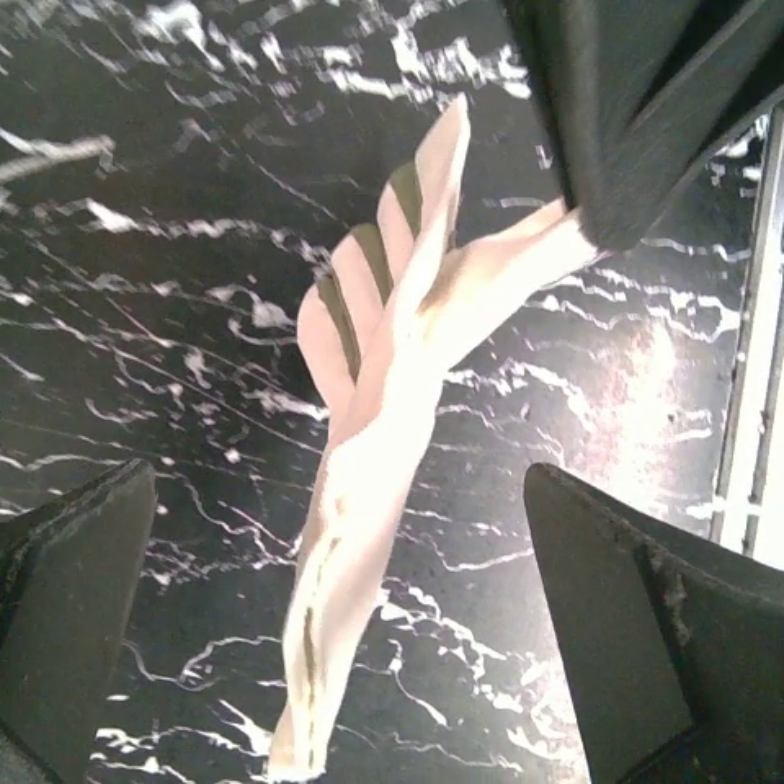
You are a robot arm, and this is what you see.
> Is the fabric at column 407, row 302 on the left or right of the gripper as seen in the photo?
right
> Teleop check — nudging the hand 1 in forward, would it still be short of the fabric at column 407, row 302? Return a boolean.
True
